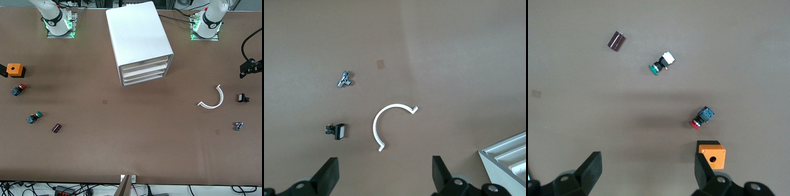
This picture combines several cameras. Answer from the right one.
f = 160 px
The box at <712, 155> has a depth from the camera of 50.2 centimetres.
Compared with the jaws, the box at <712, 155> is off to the right.
